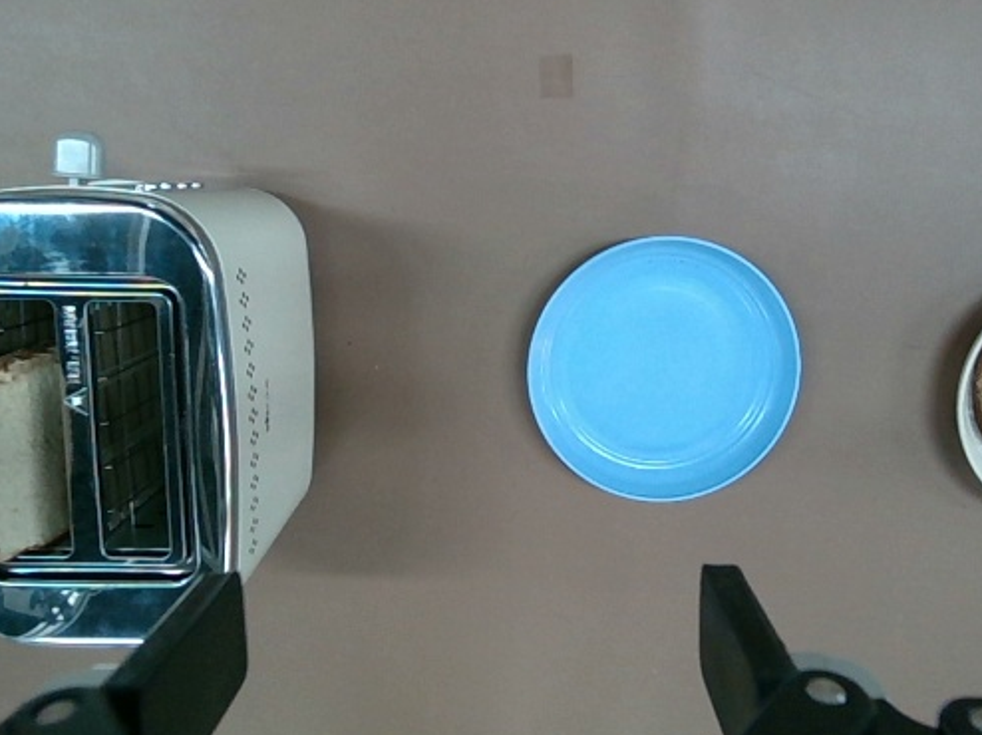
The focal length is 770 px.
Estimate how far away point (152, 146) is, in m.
0.55
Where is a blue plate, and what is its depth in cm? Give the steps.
Pixel: (664, 350)
Opposite edges: (527, 368), (800, 368)
Span in pixels = 800 - 527 = 273 px
Real span ≈ 19.8 cm
Distance = focal length * real span / span in pixels = 770 * 19.8 / 273 = 55.8 cm
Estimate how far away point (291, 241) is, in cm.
51.8
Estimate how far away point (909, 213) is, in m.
0.57
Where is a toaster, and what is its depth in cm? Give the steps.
Pixel: (169, 296)
Opposite edges: (119, 181), (119, 642)
Span in pixels = 642 - 181 = 461 px
Real span ≈ 24.8 cm
Distance = focal length * real span / span in pixels = 770 * 24.8 / 461 = 41.4 cm
